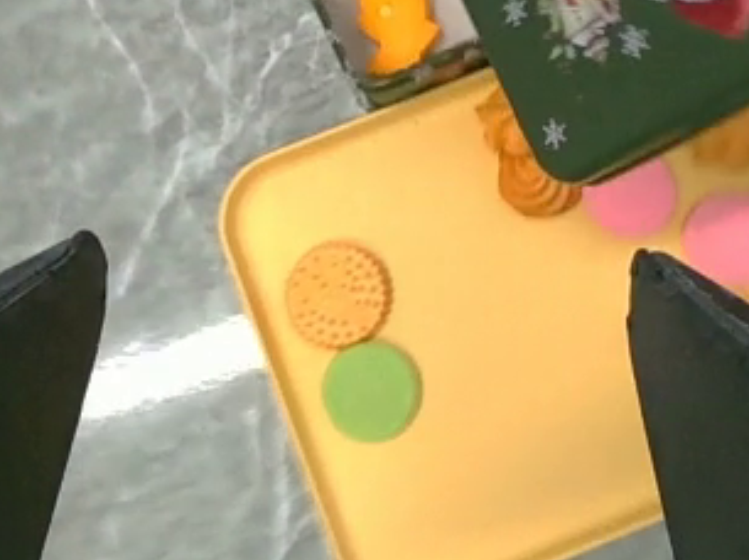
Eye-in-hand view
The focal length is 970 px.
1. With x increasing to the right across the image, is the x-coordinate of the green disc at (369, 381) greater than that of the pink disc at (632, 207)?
No.
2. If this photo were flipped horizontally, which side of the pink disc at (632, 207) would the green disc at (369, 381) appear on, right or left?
Right.
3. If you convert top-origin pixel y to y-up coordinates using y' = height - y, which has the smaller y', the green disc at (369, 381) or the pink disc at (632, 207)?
The green disc.
